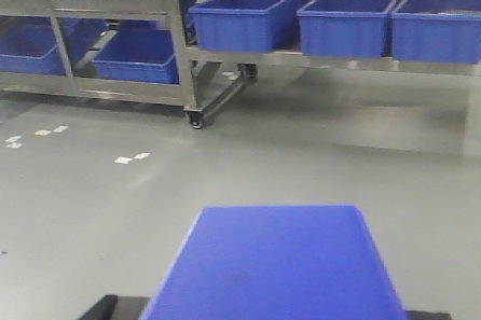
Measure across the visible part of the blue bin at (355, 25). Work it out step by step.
Physical size ~ 33.2 cm
Opposite edges: (300, 25), (388, 25)
Apparent size = 388 - 300 = 88 px
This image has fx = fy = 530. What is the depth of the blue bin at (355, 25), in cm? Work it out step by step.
Distance = focal length * physical size / apparent size = 530 * 33.2 / 88 = 200.0 cm
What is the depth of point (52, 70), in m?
2.716
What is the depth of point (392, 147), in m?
2.254
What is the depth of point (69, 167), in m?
2.292
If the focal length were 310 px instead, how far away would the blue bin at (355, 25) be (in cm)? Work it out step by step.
Distance = focal length * physical size / apparent size = 310 * 33.2 / 88 = 117.0 cm
